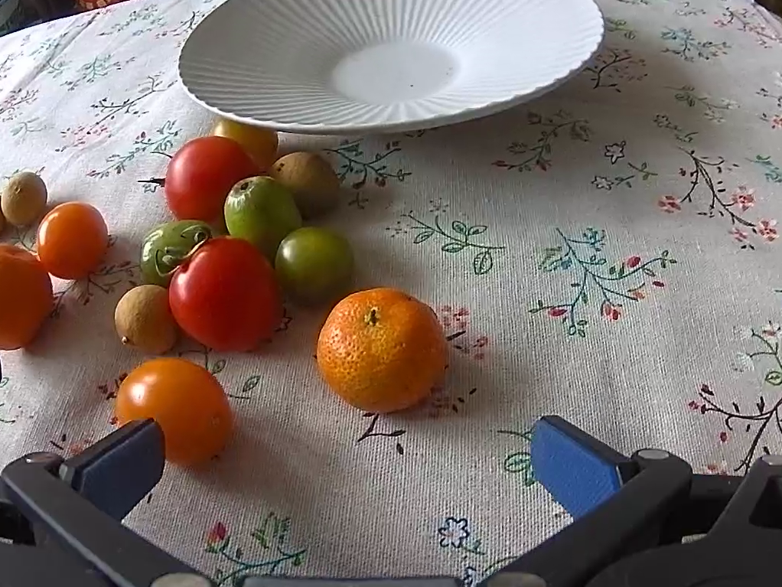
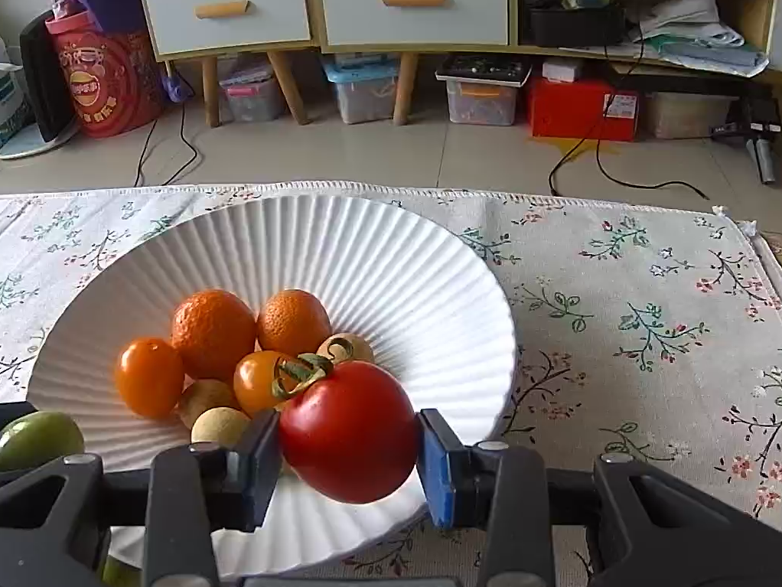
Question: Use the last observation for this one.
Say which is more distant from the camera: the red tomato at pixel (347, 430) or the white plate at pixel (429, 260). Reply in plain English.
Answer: Between the red tomato at pixel (347, 430) and the white plate at pixel (429, 260), the greater distance from the camera belongs to the white plate.

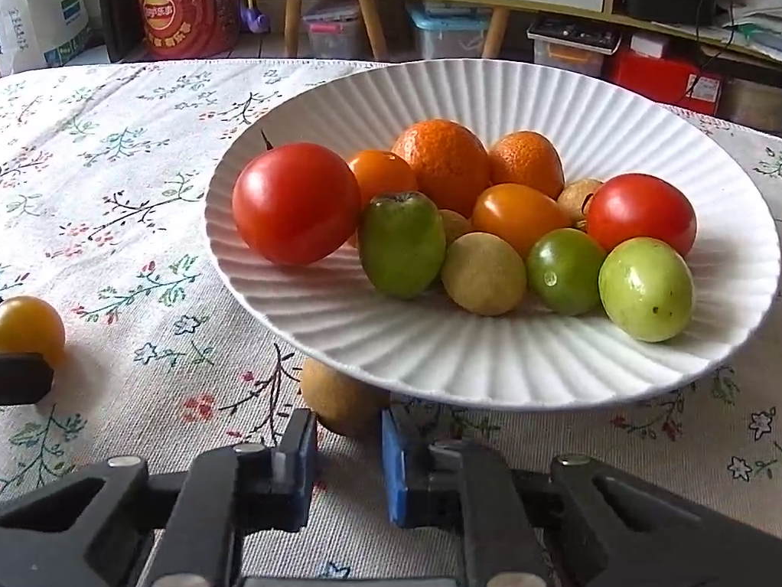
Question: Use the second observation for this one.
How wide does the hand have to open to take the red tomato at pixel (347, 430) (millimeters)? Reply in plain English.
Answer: A grasp on the red tomato at pixel (347, 430) requires a jaw opening of about 32 mm.

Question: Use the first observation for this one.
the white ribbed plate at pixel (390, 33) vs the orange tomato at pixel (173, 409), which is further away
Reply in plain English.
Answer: Between the orange tomato at pixel (173, 409) and the white ribbed plate at pixel (390, 33), the one that lies farther from the camera is the white ribbed plate.

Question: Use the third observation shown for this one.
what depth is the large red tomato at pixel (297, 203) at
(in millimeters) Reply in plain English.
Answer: The scene depth at the large red tomato at pixel (297, 203) is 158 mm.

